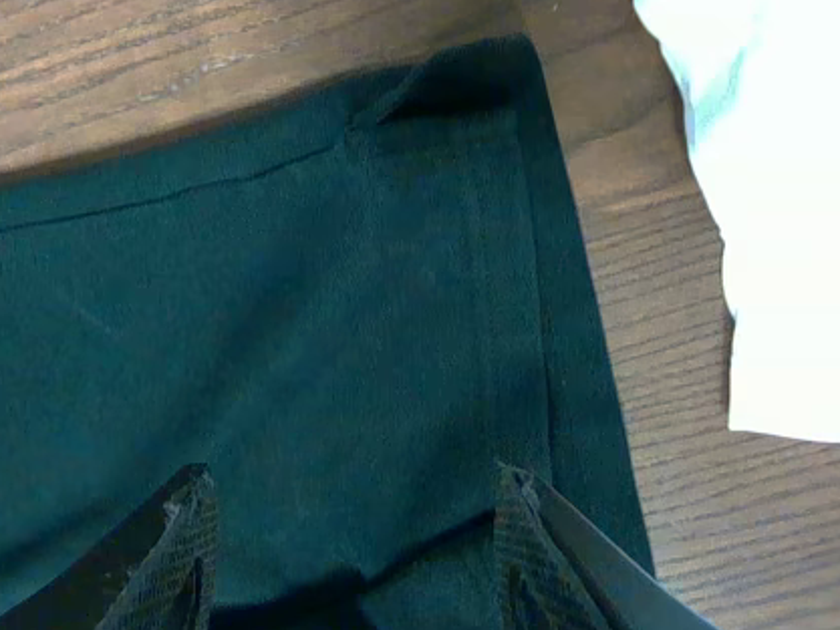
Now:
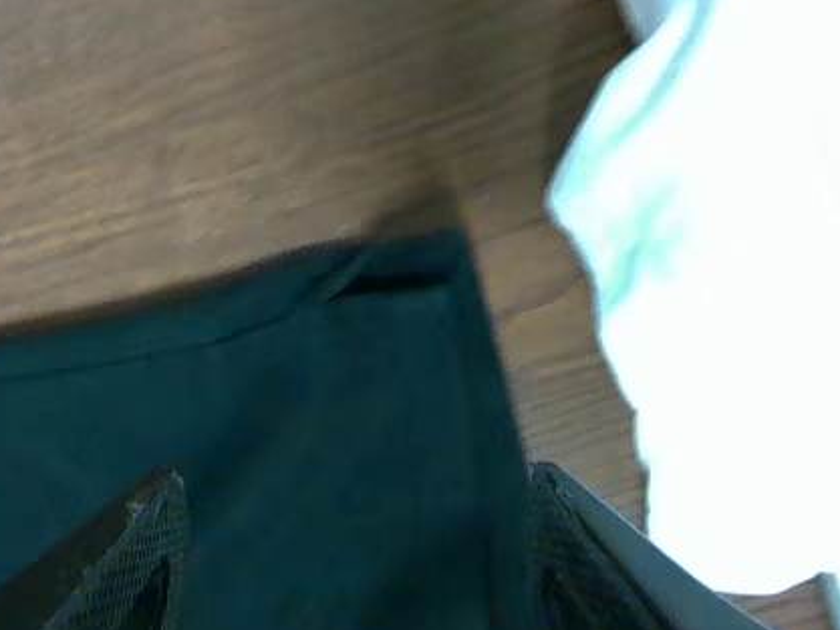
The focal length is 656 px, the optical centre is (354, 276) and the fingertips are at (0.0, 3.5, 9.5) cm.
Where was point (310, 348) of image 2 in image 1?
[358, 179]
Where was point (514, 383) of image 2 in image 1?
[587, 219]
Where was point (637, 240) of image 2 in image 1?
[737, 54]
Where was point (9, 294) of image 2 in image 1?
[24, 134]
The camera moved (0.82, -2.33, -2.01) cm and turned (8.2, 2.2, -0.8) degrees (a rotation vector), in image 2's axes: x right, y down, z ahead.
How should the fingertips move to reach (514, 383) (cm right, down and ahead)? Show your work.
In image 1: (587, 219)
Lens distortion: small
With the camera's turn undone = (587, 219) rotated by (-8.2, -2.2, 0.8) degrees = (559, 316)
Disparity in y = 316 - 383 = -67 px
Pixels from centre = 316 - 276 = 40 px
Depth = (focal length * move down - pixels from centre * move ahead) / disparity = (656 * (-2.33) - 40 * (-2.01)) / (-67) = (-1528.48 - (-80.4)) / (-67) = -1448.08 / (-67) = 21.6 cm
Right of the camera = (x - centre x) * depth / focal length = (514 - 354) * 21.6 / 656 = 5.3 cm
Down from the camera = (y - centre y) * depth / focal length = (383 - 276) * 21.6 / 656 = 3.5 cm
From the fingertips = (right, down, depth) - fingertips = (5.3, 3.5, 21.6) - (0.0, 3.5, 9.5) = (5.3, 0.0, 12.1) cm
Between the fingers? no
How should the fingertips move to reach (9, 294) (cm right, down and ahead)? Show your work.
In image 1: (24, 134)
Lens distortion: small
With the camera's turn undone = (24, 134) rotated by (-8.2, -2.2, 0.8) degrees = (1, 223)
Disparity in y = 223 - 294 = -71 px
Pixels from centre = 223 - 276 = -53 px
Depth = (focal length * move down - pixels from centre * move ahead) / disparity = (656 * (-2.33) - (-53) * (-2.01)) / (-71) = (-1528.48 - 106.53) / (-71) = -1635.01 / (-71) = 23.0 cm
Right of the camera ≈ -12.2 cm
Down from the camera ≈ 0.6 cm
From the fingertips = (right, down, depth) - fingertips = (-12.2, 0.6, 23.0) - (0.0, 3.5, 9.5) = (-12.2, -2.9, 13.5) cm
Between the fingers? no
